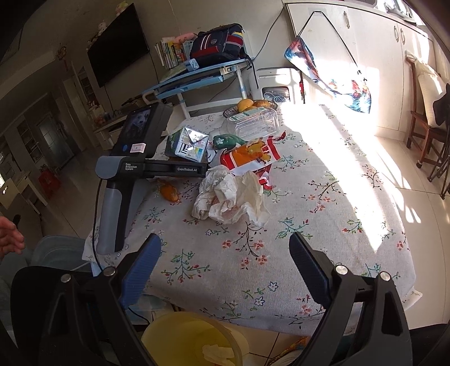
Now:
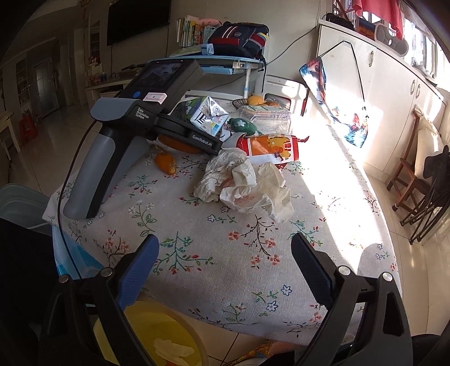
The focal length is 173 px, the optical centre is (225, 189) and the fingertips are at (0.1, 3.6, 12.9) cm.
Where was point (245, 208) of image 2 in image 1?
[228, 219]
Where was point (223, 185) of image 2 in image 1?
[212, 202]
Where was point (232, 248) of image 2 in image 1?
[225, 255]
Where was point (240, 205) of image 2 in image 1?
[226, 217]
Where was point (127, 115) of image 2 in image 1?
[119, 171]
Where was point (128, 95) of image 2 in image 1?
[120, 148]
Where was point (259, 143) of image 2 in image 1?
[240, 154]
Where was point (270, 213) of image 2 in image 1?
[250, 221]
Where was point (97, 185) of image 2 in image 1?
[116, 225]
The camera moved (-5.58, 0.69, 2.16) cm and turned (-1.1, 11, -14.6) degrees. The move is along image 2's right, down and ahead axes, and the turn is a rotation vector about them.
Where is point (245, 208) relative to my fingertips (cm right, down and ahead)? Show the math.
In image 1: (228, 219)
Lens distortion: small
With the camera's turn undone = (228, 219) rotated by (1.1, -11, 14.6) degrees = (187, 212)
Disparity in x = 187 - 245 = -58 px
Pixels from centre = 187 - 225 = -38 px
Depth = (focal length * move right - pixels from centre * move ahead) / disparity = (173 * (-5.58) - (-38) * 2.16) / (-58) = (-965.34 - (-82.08)) / (-58) = -883.26 / (-58) = 15.2 cm
Right of the camera = (x - centre x) * depth / focal length = (245 - 225) * 15.2 / 173 = 1.8 cm
Down from the camera = (y - centre y) * depth / focal length = (208 - 189) * 15.2 / 173 = 1.7 cm
From the fingertips = (right, down, depth) - fingertips = (1.8, 1.7, 15.2) - (0.1, 3.6, 12.9) = (1.7, -1.9, 2.3) cm
If I closed now, would that point be between the fingertips? no
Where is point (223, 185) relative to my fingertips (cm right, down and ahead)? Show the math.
In image 1: (212, 202)
Lens distortion: small
With the camera's turn undone = (212, 202) rotated by (1.1, -11, 14.6) degrees = (175, 191)
Disparity in x = 175 - 223 = -48 px
Pixels from centre = 175 - 225 = -50 px
Depth = (focal length * move right - pixels from centre * move ahead) / disparity = (173 * (-5.58) - (-50) * 2.16) / (-48) = (-965.34 - (-108)) / (-48) = -857.34 / (-48) = 17.9 cm
Right of the camera = (x - centre x) * depth / focal length = (223 - 225) * 17.9 / 173 = -0.2 cm
Down from the camera = (y - centre y) * depth / focal length = (185 - 189) * 17.9 / 173 = -0.4 cm
From the fingertips = (right, down, depth) - fingertips = (-0.2, -0.4, 17.9) - (0.1, 3.6, 12.9) = (-0.3, -4.0, 5.0) cm
If I closed now, would that point be between the fingertips? no
